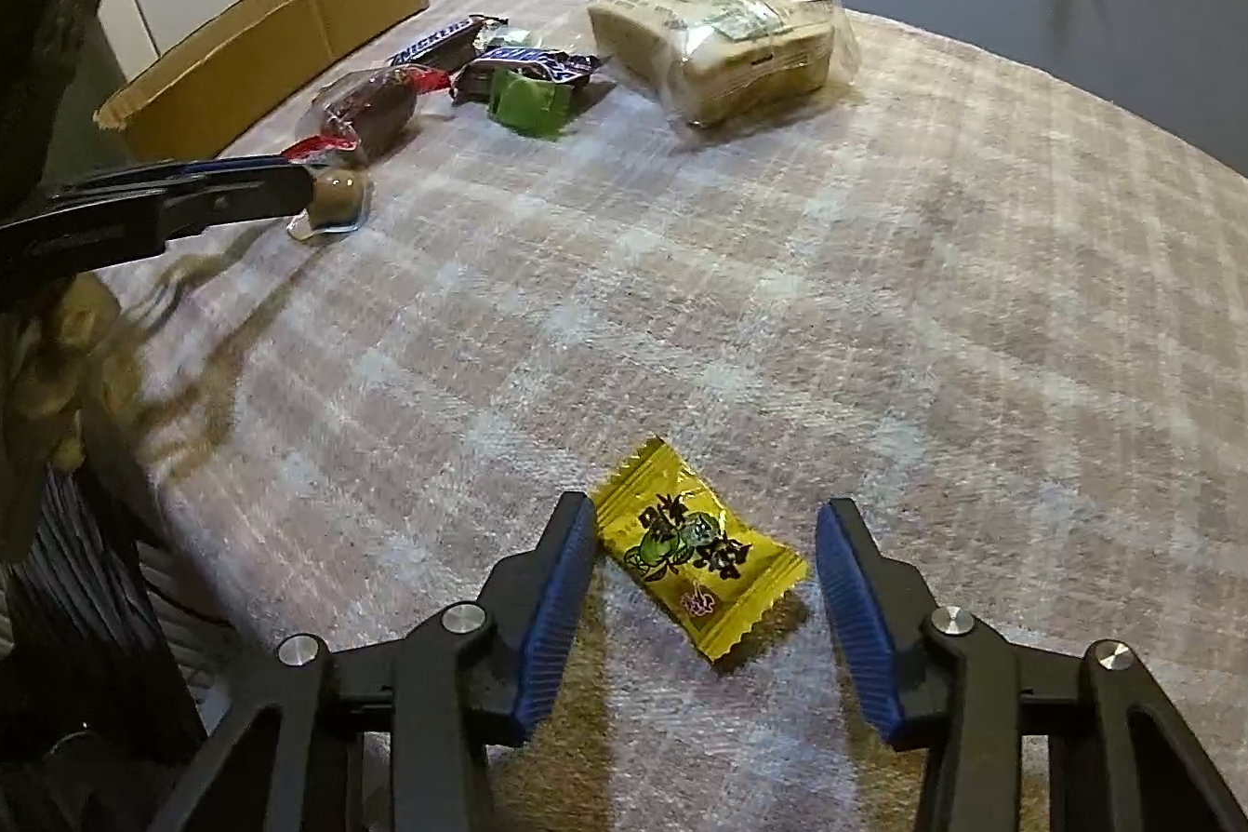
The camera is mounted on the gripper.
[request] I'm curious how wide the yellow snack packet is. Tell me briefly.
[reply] About 2.4 cm, judging by the image.
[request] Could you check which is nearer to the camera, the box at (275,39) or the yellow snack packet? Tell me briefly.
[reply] I'd say the yellow snack packet.
